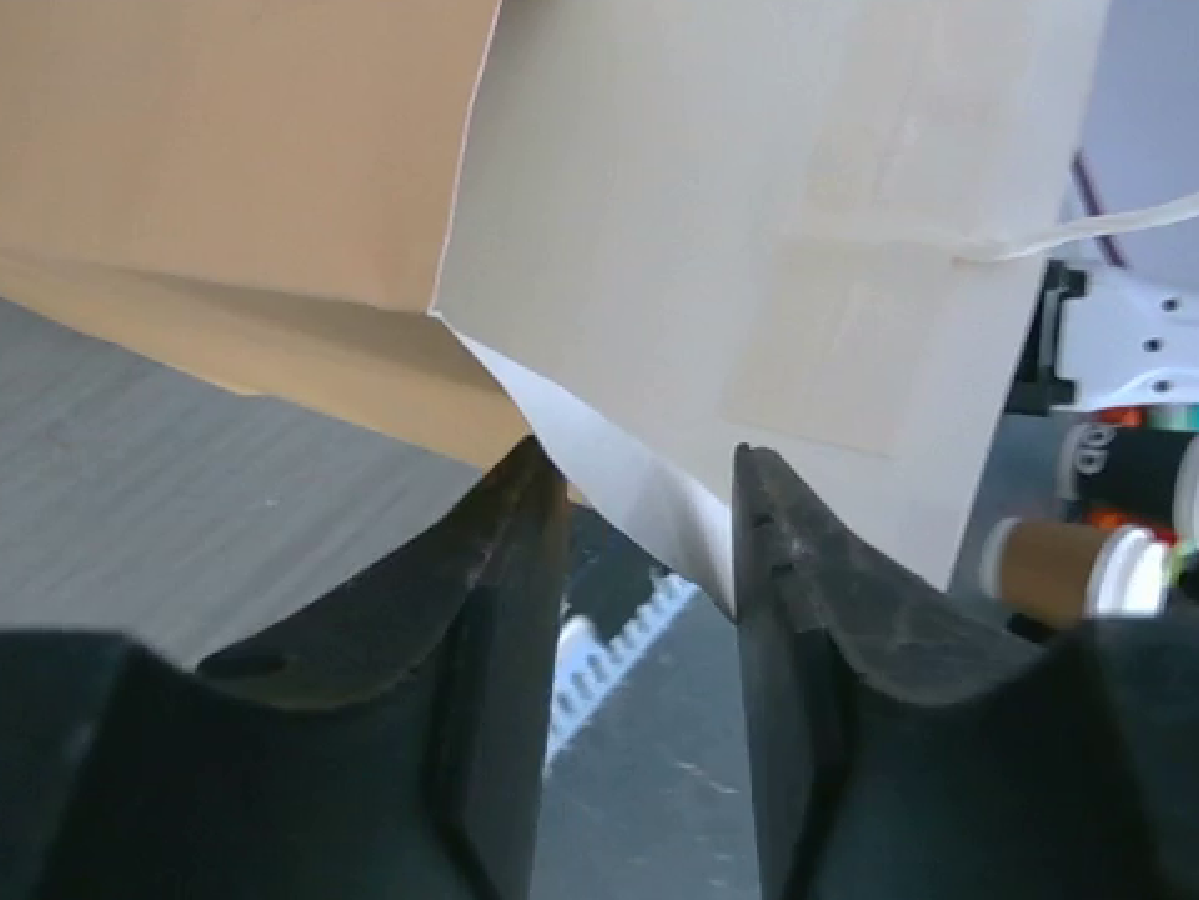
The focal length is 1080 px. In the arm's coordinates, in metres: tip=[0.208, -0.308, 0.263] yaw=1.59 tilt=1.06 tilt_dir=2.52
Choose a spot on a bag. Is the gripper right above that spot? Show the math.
Bag: pixel (305, 228)
Going straight down, the gripper lands at: (50, 331)
Offset right in the picture ≈ -0.018 m (as if seen from straight overhead; perspective puts the point's pixel right of the landing spot)
Offset up in the picture ≈ 0.031 m
Picture right, in the arm's axes = (cos(yaw), sin(yaw)) = (cos(1.59), sin(1.59)) = (-0.019, 1.000)
Picture up, in the arm's axes = (-sin(yaw), cos(yaw)) = (-1.000, -0.019)
Move = offset right * picture right + offset up * picture up = -0.018 * (-0.019, 1.000) + 0.031 * (-1.000, -0.019) = (-0.031, -0.019) m
Target = tip + move = (0.208, -0.308) + (-0.031, -0.019) = (0.177, -0.327) m
Length of the move = sqrt((-0.031)^2 + (-0.019)^2) = 0.036 m
Lined up (within 0.02 m)? 0.036 >= 0.02, so no
